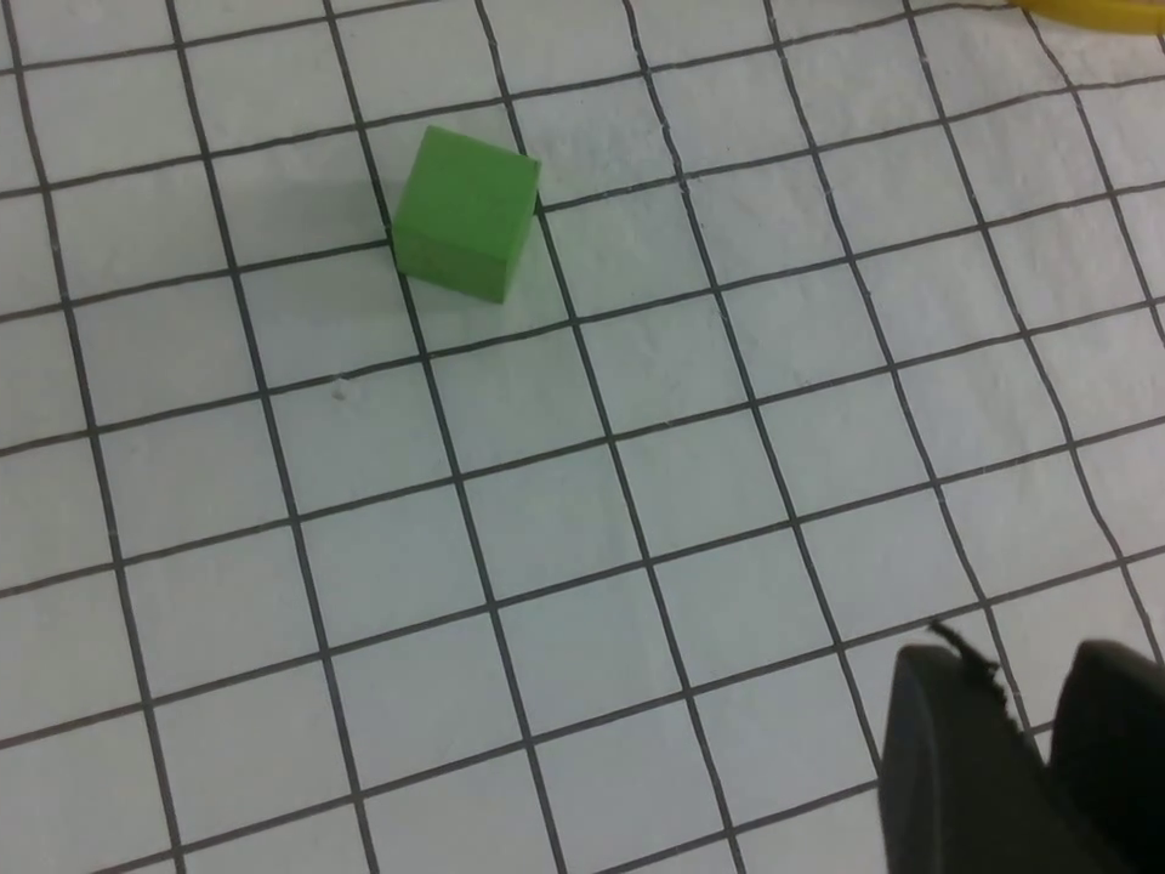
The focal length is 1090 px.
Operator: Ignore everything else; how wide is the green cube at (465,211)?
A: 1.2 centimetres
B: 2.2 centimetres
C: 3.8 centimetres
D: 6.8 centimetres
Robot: C: 3.8 centimetres
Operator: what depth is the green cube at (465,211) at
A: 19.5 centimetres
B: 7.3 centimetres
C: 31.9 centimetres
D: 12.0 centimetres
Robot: C: 31.9 centimetres
